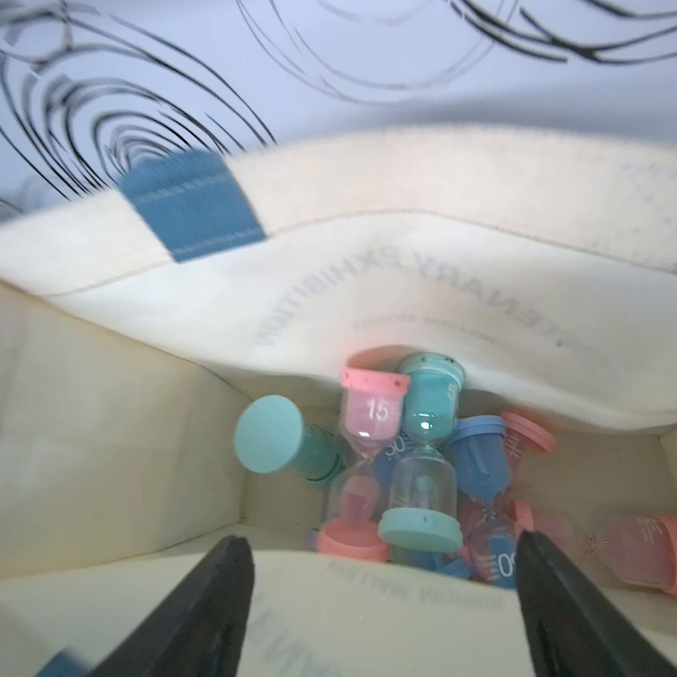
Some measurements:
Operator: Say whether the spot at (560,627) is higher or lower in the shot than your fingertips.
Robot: lower
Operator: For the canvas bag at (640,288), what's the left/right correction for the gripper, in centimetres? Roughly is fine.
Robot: 8cm right
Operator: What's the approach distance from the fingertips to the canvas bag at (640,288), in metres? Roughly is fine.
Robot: 0.06m
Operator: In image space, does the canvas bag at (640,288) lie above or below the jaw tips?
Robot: above
